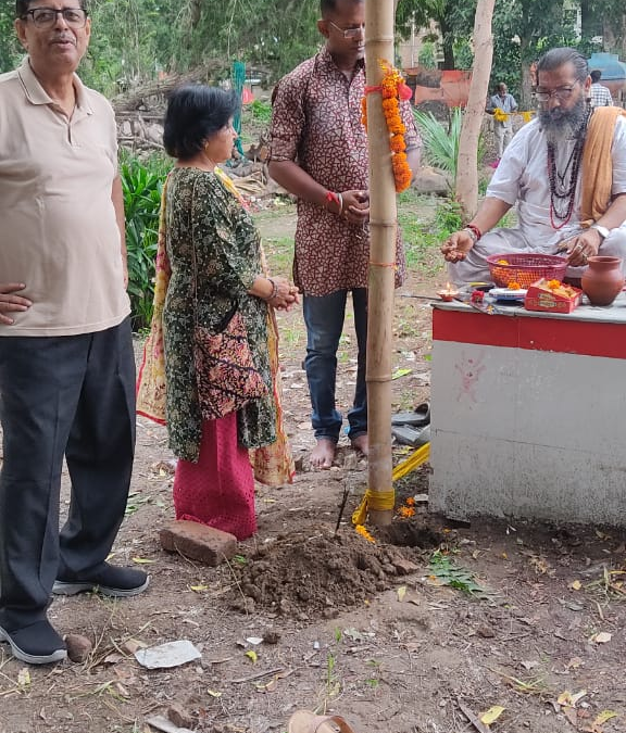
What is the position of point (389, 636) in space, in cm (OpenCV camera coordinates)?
(27, 95, 306)

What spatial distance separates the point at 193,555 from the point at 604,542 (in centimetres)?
172

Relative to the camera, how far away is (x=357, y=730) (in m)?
2.56

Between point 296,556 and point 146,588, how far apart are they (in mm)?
611

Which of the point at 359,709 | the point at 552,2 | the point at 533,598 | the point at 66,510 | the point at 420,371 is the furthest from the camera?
the point at 552,2

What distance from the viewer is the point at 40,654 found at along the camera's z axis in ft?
9.57

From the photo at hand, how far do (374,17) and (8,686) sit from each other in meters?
2.68

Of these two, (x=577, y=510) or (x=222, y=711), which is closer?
(x=222, y=711)

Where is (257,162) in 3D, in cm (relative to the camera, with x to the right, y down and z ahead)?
(-105, -382, 1620)

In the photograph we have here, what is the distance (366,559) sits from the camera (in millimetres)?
3414

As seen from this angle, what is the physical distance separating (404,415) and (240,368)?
1868mm

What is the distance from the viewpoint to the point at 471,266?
4652mm

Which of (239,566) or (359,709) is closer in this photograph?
(359,709)

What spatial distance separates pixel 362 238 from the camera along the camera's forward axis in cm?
433

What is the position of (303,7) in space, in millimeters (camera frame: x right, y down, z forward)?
(-155, -6038, 14562)

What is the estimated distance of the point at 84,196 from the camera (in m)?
2.74

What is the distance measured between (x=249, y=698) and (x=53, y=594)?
1.04 m

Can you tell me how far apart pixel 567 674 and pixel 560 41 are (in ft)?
73.3

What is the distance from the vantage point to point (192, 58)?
53.4 ft

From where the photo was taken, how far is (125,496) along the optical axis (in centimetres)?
332

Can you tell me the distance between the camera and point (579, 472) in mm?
3635

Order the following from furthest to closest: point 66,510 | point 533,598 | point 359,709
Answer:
point 66,510
point 533,598
point 359,709

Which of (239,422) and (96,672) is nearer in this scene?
(96,672)
